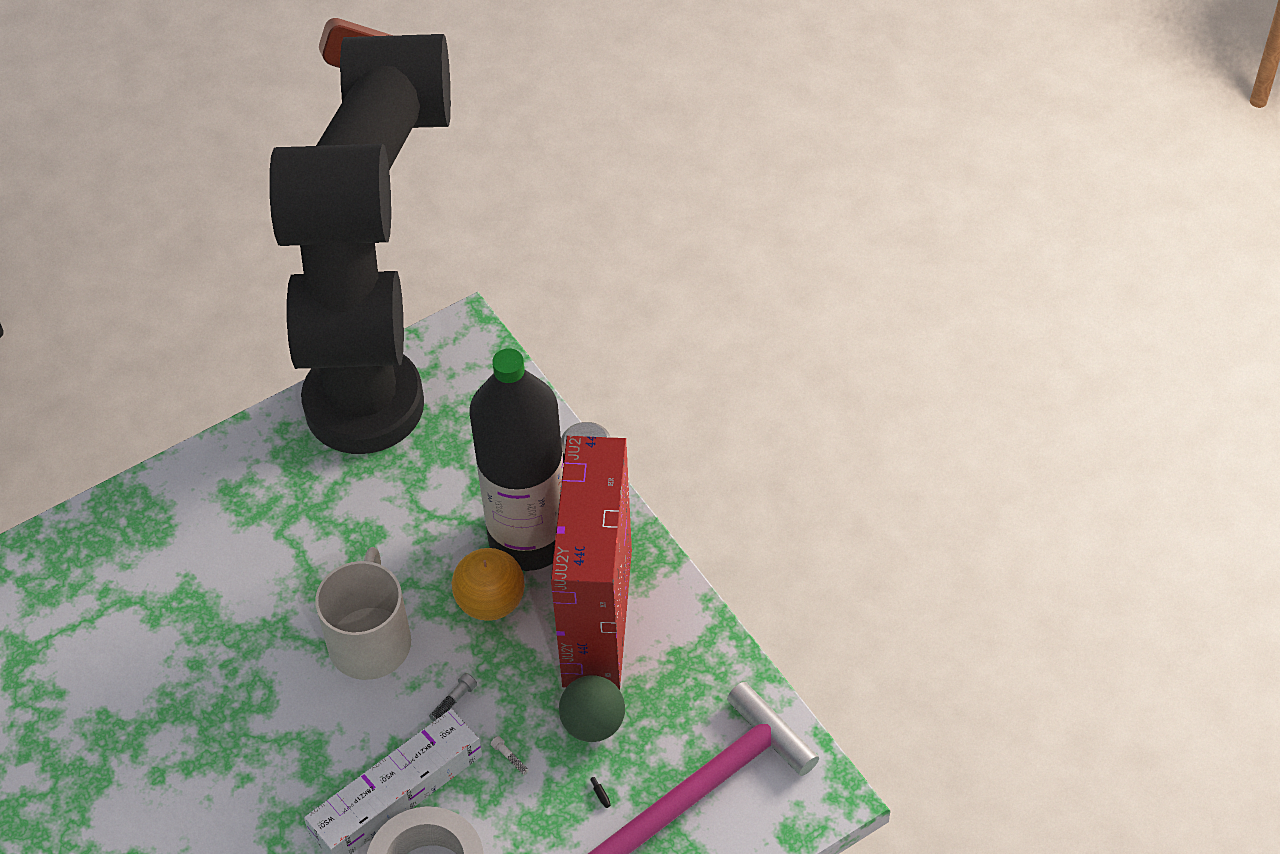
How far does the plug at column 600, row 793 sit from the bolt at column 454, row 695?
The distance is about 0.6 feet.
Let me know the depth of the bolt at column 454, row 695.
The camera is 7.4 feet from the bolt at column 454, row 695.
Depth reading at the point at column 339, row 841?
The depth is 7.0 feet.
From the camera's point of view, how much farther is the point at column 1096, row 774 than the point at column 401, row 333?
Around 1.7 feet, I think.
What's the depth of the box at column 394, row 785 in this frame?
7.1 feet.
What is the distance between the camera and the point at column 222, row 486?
Depth: 7.9 feet.
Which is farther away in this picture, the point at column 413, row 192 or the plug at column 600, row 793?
I'd go with the point at column 413, row 192.
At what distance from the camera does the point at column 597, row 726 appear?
It's 7.2 feet away.
